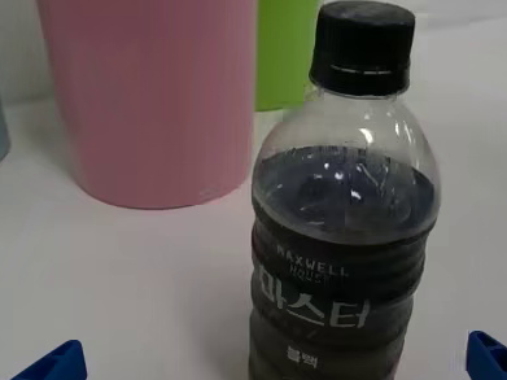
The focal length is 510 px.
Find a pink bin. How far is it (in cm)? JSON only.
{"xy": [147, 25], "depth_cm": 30.8}
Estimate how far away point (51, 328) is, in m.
0.28
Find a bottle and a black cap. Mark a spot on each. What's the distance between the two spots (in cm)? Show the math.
Bottle: pixel (341, 231), depth ≈ 16.2 cm
Black cap: pixel (363, 44), depth ≈ 14.5 cm
Gap in the image plane ≈ 5.4 cm
Depth gap = 16.2 − 14.5 = 1.7 cm
Straight-line distance = √(gap in the image plane² + depth gap²) = √(5.4² + 1.7²) = 5.7 cm
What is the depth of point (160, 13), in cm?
30.6
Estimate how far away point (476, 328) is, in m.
0.29
